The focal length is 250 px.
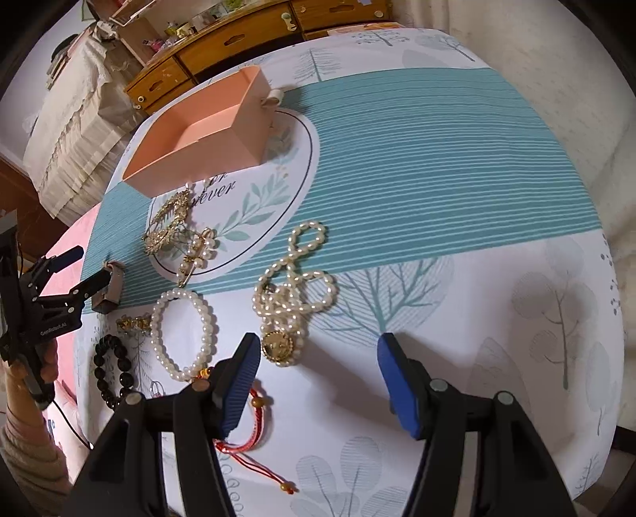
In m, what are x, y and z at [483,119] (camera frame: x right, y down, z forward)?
(0.149, -0.140, 0.149)

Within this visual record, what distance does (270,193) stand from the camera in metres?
0.179

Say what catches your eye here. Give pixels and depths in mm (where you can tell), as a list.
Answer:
- black bead bracelet (113, 370)
- red cord bracelet (247, 430)
- empty pink box (199, 135)
- gold pendant (277, 346): 139 mm
- pearl bracelet (185, 334)
- pearl hair clip (197, 255): 182 mm

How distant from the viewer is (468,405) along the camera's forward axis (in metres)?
0.063

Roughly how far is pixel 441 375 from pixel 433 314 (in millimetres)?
35

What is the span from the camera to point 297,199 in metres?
0.170

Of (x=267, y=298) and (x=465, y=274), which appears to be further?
(x=267, y=298)

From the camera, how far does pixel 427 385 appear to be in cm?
7.3

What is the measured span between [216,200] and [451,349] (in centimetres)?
21.1

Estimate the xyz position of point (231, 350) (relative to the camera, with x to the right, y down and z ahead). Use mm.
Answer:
(-58, 51, 149)

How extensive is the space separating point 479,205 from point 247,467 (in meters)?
0.237

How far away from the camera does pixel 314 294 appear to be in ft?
0.479

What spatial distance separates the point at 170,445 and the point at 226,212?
20.9cm

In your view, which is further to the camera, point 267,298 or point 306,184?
point 306,184

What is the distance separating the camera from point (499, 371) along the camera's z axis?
102 mm

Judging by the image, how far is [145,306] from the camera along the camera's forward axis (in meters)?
0.186

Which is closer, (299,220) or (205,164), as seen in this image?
(299,220)

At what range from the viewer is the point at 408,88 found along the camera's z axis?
18.0cm
